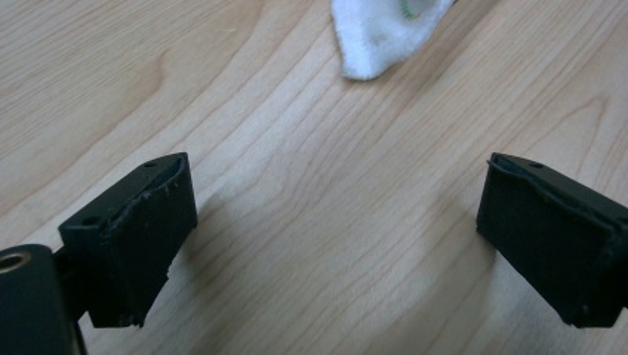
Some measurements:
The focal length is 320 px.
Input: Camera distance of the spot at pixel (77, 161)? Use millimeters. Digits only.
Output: 104
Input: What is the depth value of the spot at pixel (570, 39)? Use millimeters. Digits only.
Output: 127
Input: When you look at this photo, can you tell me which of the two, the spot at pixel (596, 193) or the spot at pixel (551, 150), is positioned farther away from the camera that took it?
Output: spot at pixel (551, 150)
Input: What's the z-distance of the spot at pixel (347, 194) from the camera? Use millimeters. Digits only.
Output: 100
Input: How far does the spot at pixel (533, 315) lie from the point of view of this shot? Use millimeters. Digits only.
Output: 86
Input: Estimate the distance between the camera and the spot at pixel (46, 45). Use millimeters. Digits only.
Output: 124
